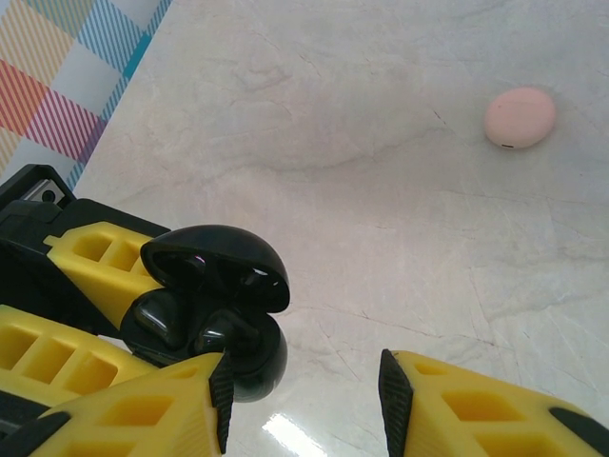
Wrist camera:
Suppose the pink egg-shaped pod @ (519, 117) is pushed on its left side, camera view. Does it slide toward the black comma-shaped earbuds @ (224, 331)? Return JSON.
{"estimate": "no"}
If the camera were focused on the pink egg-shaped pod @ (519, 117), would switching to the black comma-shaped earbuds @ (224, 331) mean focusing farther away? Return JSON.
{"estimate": "no"}
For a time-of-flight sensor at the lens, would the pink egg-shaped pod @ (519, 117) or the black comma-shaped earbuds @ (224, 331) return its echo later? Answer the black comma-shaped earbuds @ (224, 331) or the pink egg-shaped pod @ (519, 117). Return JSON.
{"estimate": "the pink egg-shaped pod"}
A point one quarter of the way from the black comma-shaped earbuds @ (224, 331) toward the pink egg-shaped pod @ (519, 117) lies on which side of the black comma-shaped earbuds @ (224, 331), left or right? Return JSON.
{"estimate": "right"}
